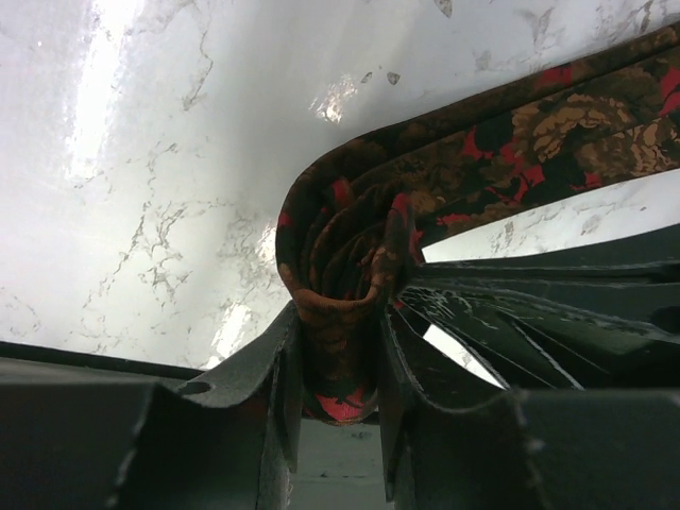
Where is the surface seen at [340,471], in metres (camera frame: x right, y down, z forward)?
(-0.004, 0.171, 0.329)

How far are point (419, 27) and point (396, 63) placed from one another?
1.6cm

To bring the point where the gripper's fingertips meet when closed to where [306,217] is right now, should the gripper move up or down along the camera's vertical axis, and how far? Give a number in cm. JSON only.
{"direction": "up", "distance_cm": 3.3}

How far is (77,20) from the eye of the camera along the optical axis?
0.137m

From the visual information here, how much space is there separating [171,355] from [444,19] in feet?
0.690

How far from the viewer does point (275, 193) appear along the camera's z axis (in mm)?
190

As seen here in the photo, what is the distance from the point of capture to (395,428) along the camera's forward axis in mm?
84

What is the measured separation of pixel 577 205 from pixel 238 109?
197mm

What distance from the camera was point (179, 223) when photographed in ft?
0.608

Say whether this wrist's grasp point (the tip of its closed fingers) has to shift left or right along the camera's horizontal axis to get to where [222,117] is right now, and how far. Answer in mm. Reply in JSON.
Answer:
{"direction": "left", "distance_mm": 48}

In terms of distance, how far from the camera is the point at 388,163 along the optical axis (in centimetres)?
18.3

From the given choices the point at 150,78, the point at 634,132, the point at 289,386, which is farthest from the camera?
the point at 634,132

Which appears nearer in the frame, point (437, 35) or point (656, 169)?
point (437, 35)

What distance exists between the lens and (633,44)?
0.621 ft

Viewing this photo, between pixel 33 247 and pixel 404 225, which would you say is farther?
pixel 33 247

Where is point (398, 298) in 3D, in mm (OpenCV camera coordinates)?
(19, 15, 150)

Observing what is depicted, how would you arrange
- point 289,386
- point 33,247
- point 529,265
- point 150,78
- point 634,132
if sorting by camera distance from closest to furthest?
1. point 289,386
2. point 529,265
3. point 150,78
4. point 33,247
5. point 634,132

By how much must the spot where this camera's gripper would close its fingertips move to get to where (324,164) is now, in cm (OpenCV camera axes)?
(-0.7, -5.7, 2.2)

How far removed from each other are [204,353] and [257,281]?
0.056m

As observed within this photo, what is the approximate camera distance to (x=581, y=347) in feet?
0.416

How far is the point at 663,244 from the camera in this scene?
116mm

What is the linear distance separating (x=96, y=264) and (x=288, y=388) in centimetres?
14.2

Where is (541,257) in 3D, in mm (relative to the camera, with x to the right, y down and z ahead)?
(62, 0, 132)

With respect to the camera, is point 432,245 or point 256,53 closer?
point 256,53

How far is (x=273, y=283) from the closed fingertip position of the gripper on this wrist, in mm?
78

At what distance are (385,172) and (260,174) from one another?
54 mm

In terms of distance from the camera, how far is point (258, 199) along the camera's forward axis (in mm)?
189
